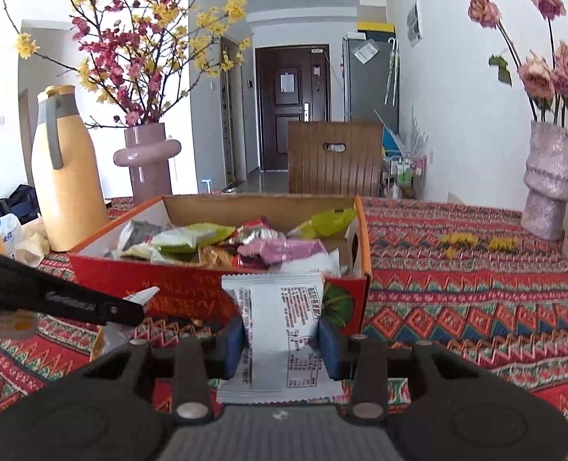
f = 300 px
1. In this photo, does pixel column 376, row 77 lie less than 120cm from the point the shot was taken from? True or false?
False.
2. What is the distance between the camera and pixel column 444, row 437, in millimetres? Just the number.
40
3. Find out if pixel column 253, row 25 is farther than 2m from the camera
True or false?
True.
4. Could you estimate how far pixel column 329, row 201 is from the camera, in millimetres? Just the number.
432
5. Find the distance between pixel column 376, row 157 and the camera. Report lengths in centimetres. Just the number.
114.0
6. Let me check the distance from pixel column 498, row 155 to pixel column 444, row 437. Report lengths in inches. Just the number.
46.4
